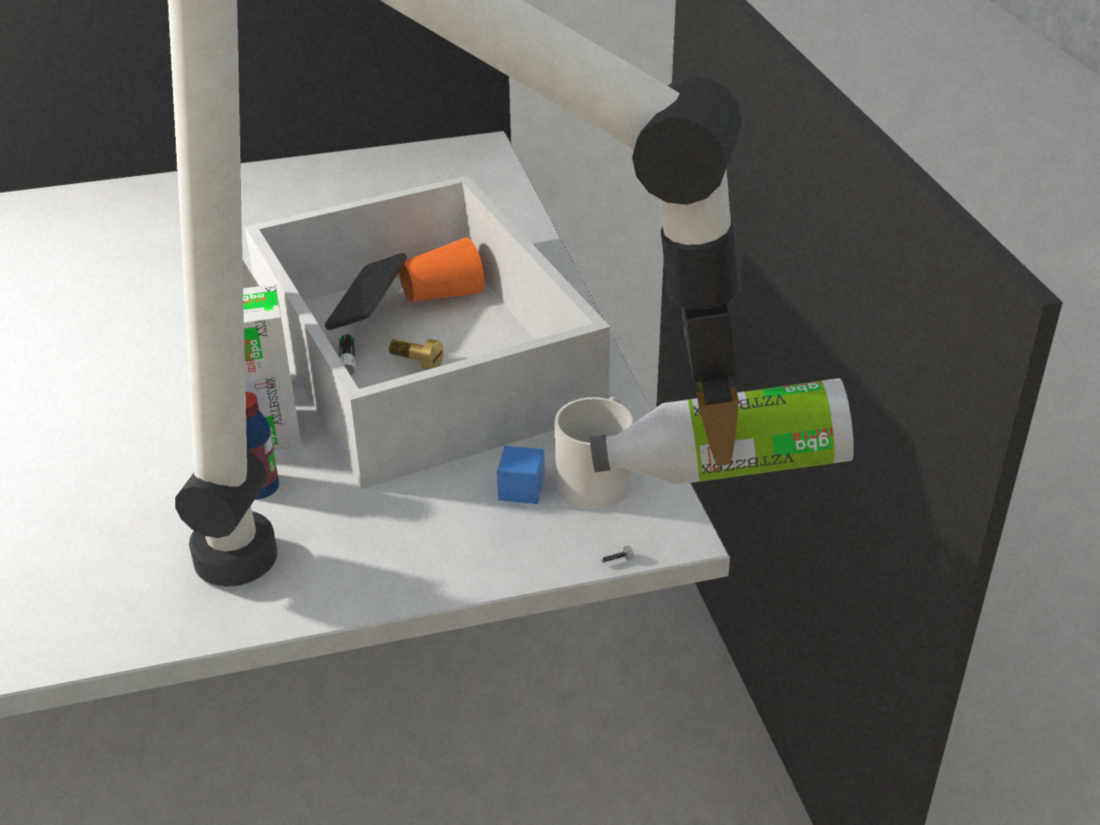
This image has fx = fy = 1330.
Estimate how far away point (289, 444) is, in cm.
149.0
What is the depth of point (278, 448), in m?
1.49
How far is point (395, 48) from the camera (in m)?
2.00
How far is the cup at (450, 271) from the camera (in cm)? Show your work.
Actual span ≈ 10.4 cm
Edges: (402, 288), (481, 262)
Apparent span = √((481 - 402)² + (288 - 262)²) = 83 px
Depth = focal length × actual span / apparent span = 1330 × 10.4 / 83 = 166.7 cm
